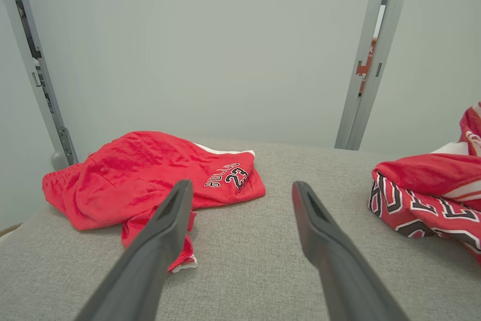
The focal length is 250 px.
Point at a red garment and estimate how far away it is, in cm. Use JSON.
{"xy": [108, 191], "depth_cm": 29.0}
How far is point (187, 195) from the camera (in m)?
0.098
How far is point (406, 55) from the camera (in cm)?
62.3
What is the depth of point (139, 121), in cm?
84.2
